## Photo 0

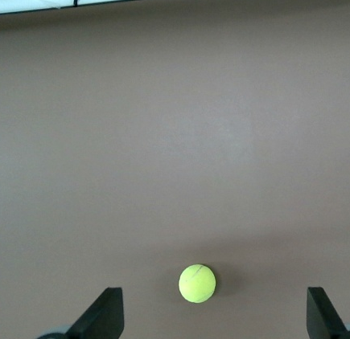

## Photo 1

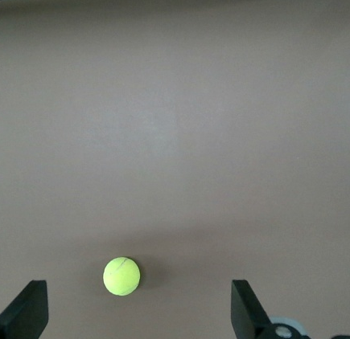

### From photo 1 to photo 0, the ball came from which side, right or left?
Left.

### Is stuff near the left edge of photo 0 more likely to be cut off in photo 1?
Yes.

